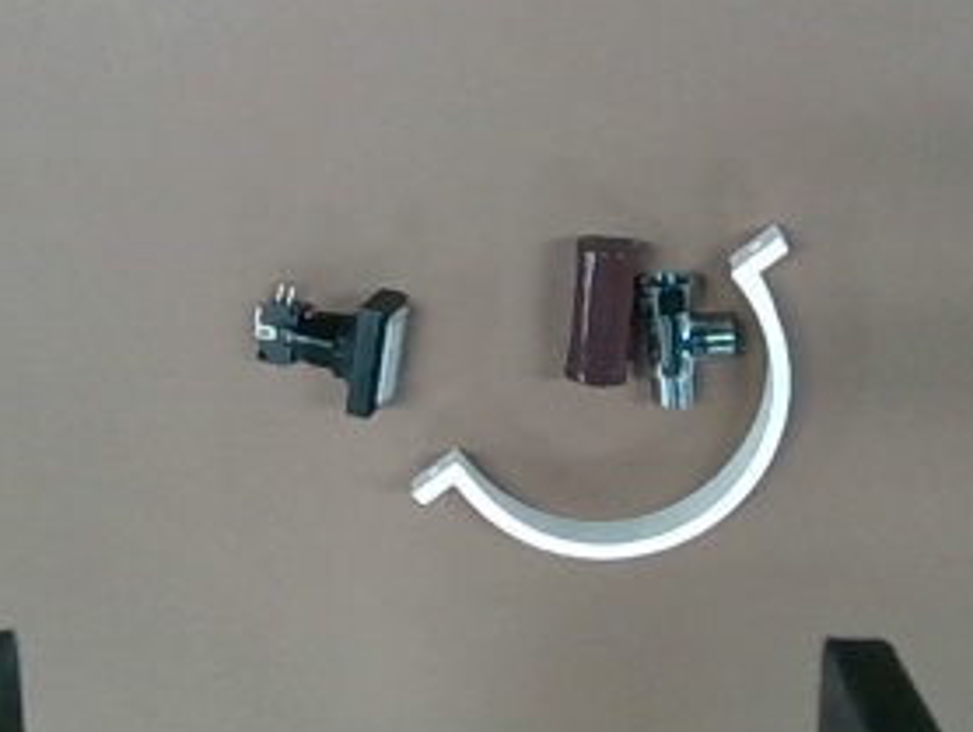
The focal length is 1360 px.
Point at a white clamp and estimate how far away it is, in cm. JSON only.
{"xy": [575, 537], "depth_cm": 60.9}
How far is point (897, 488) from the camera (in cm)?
61.4
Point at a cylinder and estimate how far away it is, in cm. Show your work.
Position in the image: (607, 264)
Edge pixels: (598, 387), (611, 237)
Apparent size = sqrt((611 - 598)**2 + (387 - 237)**2) = 151 px
Actual size ~ 6.5 cm
Distance = focal length * actual size / apparent size = 1360 * 6.5 / 151 = 58.5 cm
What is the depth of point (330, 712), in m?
0.650
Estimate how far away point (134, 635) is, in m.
0.646
